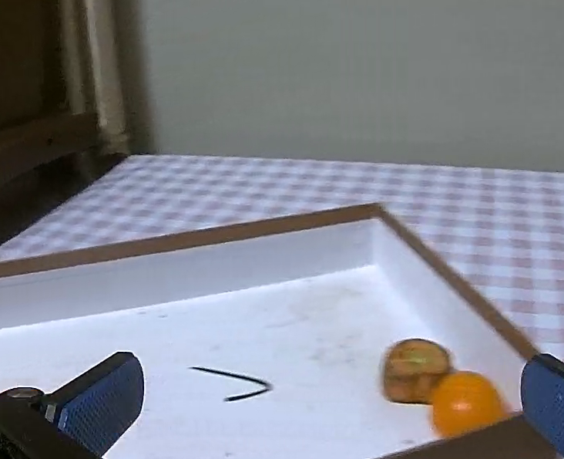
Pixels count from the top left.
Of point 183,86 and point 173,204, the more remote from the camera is point 183,86.
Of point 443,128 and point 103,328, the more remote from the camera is point 443,128.
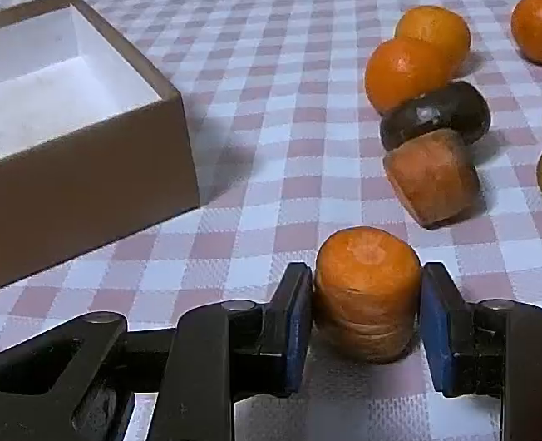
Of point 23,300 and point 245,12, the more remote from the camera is point 245,12.
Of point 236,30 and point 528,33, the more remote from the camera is point 236,30.
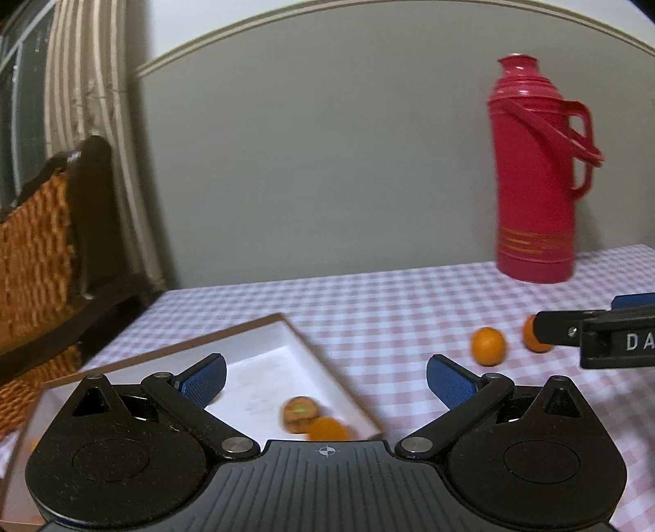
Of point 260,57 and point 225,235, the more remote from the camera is point 225,235.
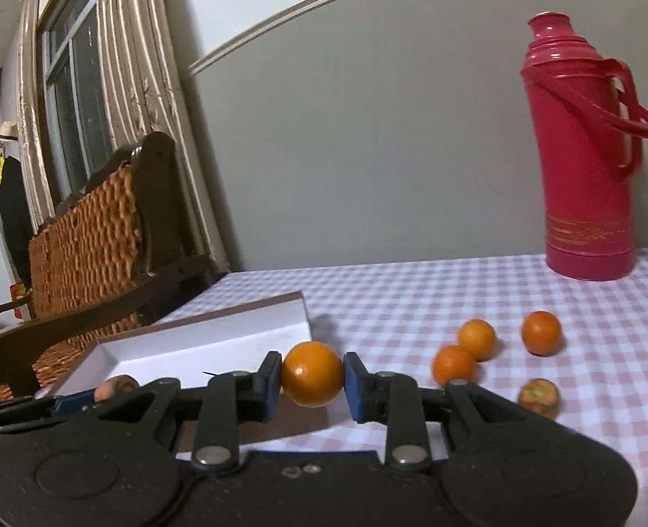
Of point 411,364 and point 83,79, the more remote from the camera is point 83,79.
